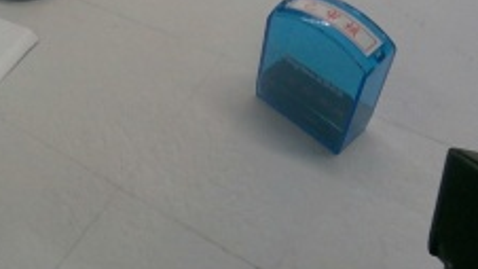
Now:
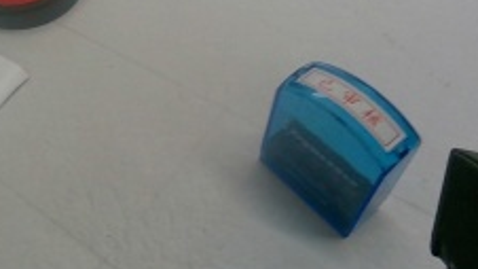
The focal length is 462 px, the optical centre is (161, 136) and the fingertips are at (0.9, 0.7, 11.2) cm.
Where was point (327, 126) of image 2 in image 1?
[313, 42]
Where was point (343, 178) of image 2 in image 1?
[331, 95]
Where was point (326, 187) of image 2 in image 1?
[317, 106]
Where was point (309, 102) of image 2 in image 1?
[297, 22]
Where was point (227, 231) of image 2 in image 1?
[230, 157]
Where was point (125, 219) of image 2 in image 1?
[137, 152]
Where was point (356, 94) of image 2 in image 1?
[337, 11]
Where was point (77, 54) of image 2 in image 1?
[82, 18]
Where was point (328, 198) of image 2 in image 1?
[318, 117]
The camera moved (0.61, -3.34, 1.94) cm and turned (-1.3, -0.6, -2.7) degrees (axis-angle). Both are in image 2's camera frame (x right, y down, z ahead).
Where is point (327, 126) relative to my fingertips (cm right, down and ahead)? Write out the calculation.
In image 1: (313, 42)
Lens distortion: small
Corrected for the turn = (313, 42) rotated by (1.3, 0.6, 2.7) degrees = (324, 38)
Disparity in y = 38 - 126 = -88 px
Pixels from centre = 38 - 136 = -98 px
Depth = (focal length * move down - pixels from centre * move ahead) / disparity = (462 * (-3.34) - (-98) * 1.94) / (-88) = (-1543.08 - (-190.12)) / (-88) = -1352.96 / (-88) = 15.4 cm
Right of the camera = (x - centre x) * depth / focal length = (327 - 161) * 15.4 / 462 = 5.5 cm
Down from the camera = (y - centre y) * depth / focal length = (126 - 136) * 15.4 / 462 = -0.3 cm
Offset = (right, down, depth) - fingertips = (5.5, -0.3, 15.4) - (0.9, 0.7, 11.2) = (4.6, -1.0, 4.2) cm
Between the fingers? no
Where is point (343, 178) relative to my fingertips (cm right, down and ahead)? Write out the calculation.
In image 1: (331, 95)
Lens distortion: small
Corrected for the turn = (331, 95) rotated by (1.3, 0.6, 2.7) degrees = (339, 92)
Disparity in y = 92 - 178 = -86 px
Pixels from centre = 92 - 136 = -44 px
Depth = (focal length * move down - pixels from centre * move ahead) / disparity = (462 * (-3.34) - (-44) * 1.94) / (-86) = (-1543.08 - (-85.36)) / (-86) = -1457.72 / (-86) = 17.0 cm
Right of the camera = (x - centre x) * depth / focal length = (343 - 161) * 17.0 / 462 = 6.7 cm
Down from the camera = (y - centre y) * depth / focal length = (178 - 136) * 17.0 / 462 = 1.5 cm
Offset = (right, down, depth) - fingertips = (6.7, 1.5, 17.0) - (0.9, 0.7, 11.2) = (5.8, 0.8, 5.8) cm
Between the fingers? no
